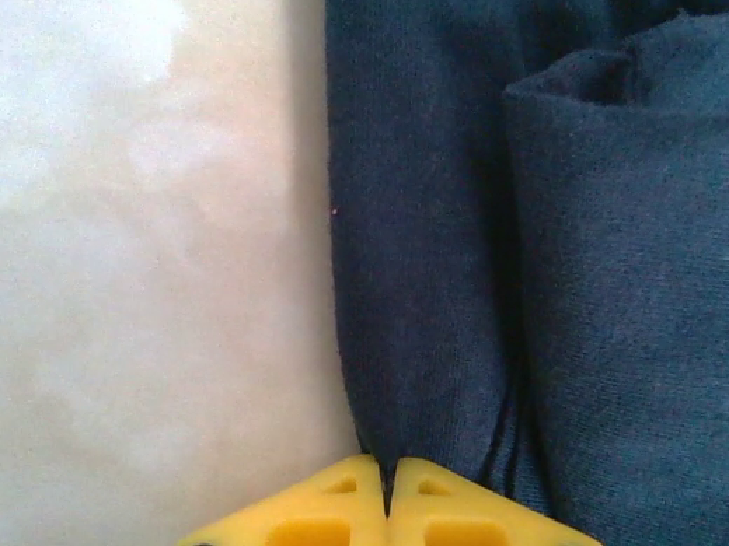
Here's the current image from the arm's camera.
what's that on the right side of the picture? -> it's a piece of dark blue fabric with folds in it.
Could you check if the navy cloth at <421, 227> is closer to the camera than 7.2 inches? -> yes
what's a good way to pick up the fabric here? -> pinch a fold and lift gently
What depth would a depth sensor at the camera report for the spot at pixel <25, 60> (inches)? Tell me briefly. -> Around 2.9 inches.
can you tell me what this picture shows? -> a close-up of folded dark navy fabric lying on a pale mottled surface, with yellow gripper fingers at the bottom edge.
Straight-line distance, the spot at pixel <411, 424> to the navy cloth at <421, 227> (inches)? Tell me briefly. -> Around 1.3 inches, point to point.
